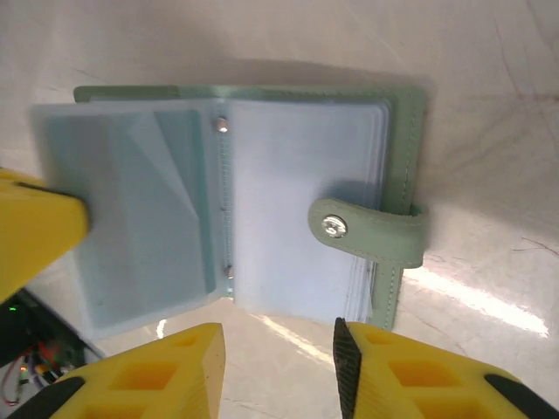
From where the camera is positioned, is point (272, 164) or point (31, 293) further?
point (31, 293)

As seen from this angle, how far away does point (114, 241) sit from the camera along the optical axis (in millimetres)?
134

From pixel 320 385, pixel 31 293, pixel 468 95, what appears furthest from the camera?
pixel 31 293

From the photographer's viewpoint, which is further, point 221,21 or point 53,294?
point 53,294

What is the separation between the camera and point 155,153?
131mm

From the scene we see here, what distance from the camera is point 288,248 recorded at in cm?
14.7

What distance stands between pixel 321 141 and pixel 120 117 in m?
0.073

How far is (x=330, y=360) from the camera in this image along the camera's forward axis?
174 mm

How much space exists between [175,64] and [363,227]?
12.5 centimetres

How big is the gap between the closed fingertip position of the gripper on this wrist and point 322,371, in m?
0.102

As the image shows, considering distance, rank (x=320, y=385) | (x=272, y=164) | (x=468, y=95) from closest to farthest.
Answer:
(x=468, y=95)
(x=272, y=164)
(x=320, y=385)

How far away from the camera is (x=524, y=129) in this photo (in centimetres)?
10.5

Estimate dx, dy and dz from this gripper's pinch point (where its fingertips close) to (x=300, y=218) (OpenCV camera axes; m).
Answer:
(0.008, -0.032, 0.047)

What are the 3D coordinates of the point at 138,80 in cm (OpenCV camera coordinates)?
(-7.6, -7.3, 19.0)

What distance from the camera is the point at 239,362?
0.705 ft

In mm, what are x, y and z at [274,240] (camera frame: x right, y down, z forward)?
(0, 13, 147)

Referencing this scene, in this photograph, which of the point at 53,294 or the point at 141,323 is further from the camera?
the point at 53,294

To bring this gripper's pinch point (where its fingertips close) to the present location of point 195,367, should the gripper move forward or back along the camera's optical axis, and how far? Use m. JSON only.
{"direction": "back", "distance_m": 0.026}

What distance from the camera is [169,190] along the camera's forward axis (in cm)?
13.8

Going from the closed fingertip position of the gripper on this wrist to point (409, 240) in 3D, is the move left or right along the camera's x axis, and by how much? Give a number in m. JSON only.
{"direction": "right", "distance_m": 0.045}

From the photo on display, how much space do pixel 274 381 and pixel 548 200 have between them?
16.5 cm

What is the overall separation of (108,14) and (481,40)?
18.5 cm

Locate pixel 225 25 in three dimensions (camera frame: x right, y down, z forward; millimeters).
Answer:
(-22, -82, 151)

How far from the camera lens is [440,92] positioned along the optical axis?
114 mm

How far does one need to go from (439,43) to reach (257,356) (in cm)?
18.1

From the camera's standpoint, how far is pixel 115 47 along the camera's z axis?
19.3cm

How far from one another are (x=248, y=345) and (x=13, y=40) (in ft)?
0.895
